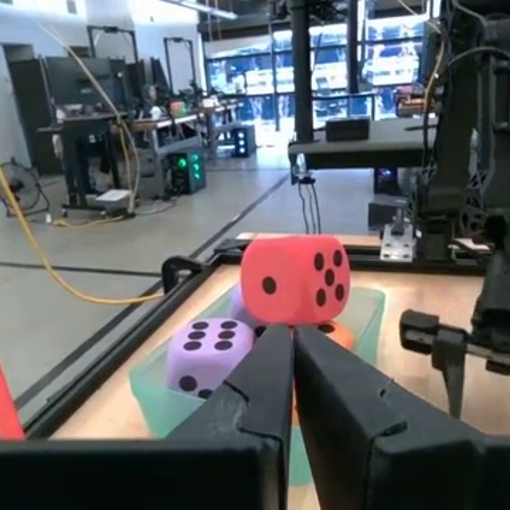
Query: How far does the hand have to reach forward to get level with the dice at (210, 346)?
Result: About 10.5 in
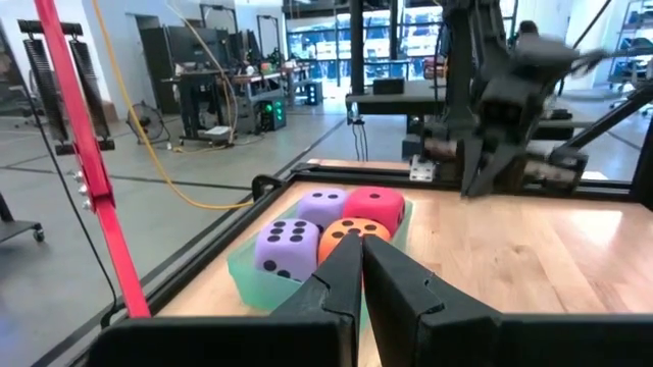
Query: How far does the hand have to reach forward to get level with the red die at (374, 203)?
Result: About 12.9 in
